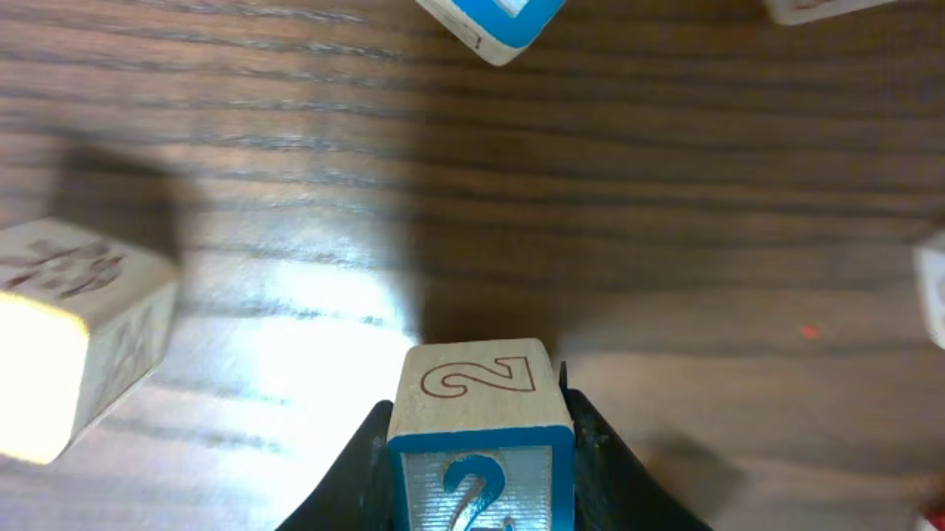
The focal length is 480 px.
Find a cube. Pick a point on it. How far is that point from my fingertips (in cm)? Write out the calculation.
Where the fingertips would meet: pixel (467, 439), depth ≈ 9.5 cm
Cube: pixel (480, 434), depth ≈ 7.4 cm
Ahead = object depth − fingertip depth = 7.4 − 9.5 = -2.1 cm
Right of the fingertips ≈ 0.2 cm
Down from the fingertips ≈ -0.9 cm
Distance = √(ahead² + right² + down²) = √((-2.1)² + 0.2² + (-0.9)²) = 2.3 cm
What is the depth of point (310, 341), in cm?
11.3
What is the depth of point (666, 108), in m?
0.099
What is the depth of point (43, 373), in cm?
8.0
